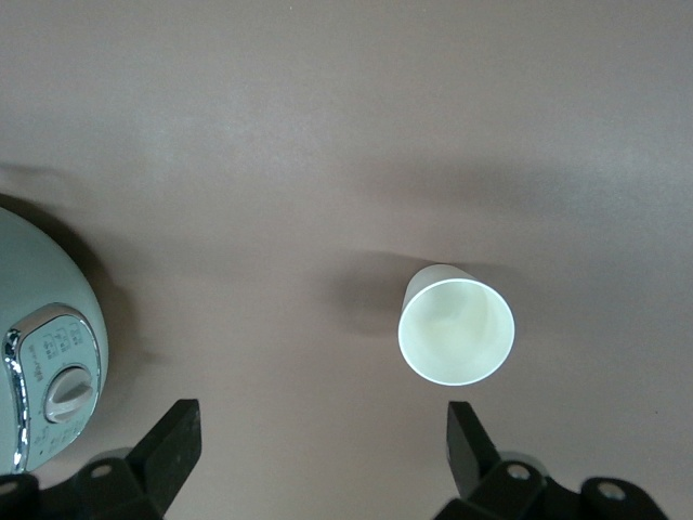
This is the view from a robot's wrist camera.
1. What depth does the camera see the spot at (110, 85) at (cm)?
32.9
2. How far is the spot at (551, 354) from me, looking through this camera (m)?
0.368
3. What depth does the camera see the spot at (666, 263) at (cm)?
34.3
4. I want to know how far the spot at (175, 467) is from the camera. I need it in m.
0.132
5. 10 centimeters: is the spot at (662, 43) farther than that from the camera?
Yes
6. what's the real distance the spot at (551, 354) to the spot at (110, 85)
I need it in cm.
43.0
